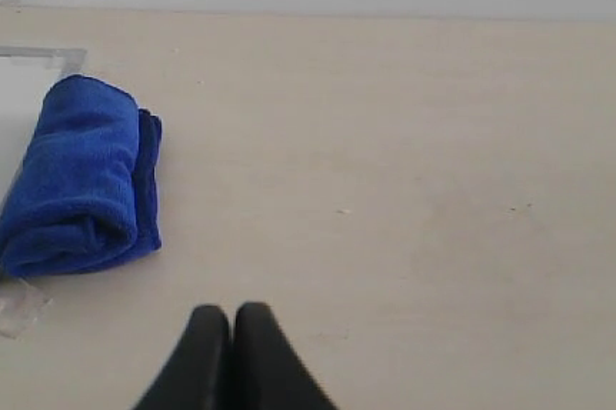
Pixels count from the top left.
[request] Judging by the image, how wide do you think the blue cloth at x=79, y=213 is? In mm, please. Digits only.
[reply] 77
